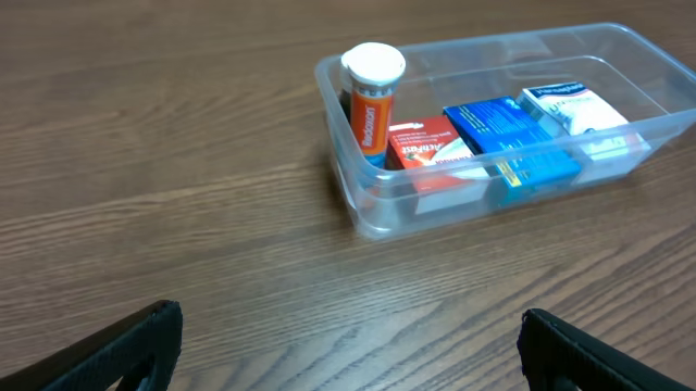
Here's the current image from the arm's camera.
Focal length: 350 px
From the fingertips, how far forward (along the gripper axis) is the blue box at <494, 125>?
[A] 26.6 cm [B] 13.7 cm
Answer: A
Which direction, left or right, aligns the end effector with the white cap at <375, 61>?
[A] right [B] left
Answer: A
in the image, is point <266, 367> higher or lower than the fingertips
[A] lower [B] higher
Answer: A
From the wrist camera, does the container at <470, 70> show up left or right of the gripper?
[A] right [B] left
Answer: A
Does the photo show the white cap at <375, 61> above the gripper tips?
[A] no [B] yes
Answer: B
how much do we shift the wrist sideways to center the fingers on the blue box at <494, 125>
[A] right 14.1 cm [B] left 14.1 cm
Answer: A
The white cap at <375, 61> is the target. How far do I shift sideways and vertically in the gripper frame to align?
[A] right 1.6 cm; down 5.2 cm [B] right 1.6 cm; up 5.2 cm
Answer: B
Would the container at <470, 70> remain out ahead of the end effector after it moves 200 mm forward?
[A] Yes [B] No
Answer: A
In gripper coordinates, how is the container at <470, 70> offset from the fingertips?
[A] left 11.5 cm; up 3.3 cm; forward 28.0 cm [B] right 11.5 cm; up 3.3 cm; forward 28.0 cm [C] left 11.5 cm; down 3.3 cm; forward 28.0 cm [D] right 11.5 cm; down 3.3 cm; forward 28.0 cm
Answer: B
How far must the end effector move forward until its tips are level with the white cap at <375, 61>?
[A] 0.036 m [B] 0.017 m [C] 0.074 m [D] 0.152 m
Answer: D
